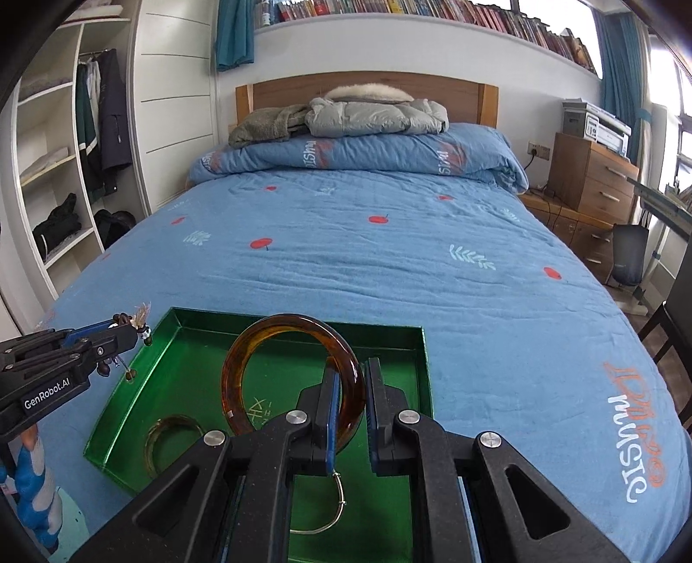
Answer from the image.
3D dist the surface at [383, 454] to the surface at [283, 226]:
0.53 m
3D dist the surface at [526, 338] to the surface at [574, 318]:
0.13 m
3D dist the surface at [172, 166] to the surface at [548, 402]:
1.75 m
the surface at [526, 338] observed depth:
0.28 m
